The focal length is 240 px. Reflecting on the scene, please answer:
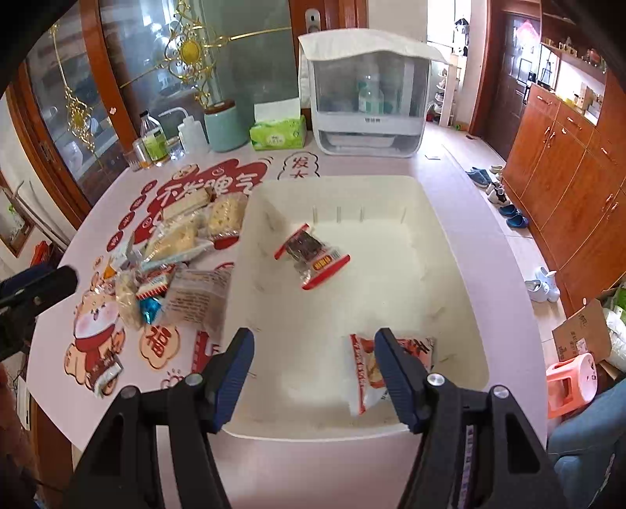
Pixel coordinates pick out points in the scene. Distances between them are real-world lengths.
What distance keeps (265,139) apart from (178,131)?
0.34 metres

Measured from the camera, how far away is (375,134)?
44.8 centimetres

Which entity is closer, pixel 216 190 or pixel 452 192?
pixel 452 192

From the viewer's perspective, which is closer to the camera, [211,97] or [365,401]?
[365,401]

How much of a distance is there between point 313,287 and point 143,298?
257 mm

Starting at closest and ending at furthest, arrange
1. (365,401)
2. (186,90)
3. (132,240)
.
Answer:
1. (365,401)
2. (132,240)
3. (186,90)

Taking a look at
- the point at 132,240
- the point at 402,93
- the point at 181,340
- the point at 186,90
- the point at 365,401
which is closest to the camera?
the point at 365,401

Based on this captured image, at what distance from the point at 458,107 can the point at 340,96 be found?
118.29 inches

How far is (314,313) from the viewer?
0.30 meters

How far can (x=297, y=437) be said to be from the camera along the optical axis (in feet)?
0.51

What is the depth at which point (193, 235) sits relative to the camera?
1.156ft

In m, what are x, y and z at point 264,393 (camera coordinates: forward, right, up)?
(0.245, -0.057, -0.142)

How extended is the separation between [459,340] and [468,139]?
2987mm

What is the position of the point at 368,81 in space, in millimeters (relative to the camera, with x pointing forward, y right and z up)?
(364, 111, 380)

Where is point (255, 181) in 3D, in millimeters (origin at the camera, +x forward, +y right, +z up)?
(477, -125, 188)

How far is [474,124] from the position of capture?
206.4cm

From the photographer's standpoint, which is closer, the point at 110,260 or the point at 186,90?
the point at 110,260

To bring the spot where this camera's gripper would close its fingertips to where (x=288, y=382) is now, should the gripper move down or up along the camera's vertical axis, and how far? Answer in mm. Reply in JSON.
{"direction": "down", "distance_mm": 94}

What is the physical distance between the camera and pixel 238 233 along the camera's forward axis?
37.7 centimetres

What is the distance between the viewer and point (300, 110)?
0.52 meters

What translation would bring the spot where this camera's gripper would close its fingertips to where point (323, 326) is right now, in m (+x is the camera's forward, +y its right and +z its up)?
(0.160, 0.011, -0.034)

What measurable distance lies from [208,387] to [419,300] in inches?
11.30

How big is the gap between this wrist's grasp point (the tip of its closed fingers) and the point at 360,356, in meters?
0.12

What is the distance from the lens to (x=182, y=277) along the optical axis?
0.30 meters

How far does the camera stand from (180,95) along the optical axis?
50.4 cm

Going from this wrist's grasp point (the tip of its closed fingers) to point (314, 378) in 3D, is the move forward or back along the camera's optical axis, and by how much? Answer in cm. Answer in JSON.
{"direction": "forward", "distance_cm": 12.5}

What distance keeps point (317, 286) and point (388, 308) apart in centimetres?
9.8
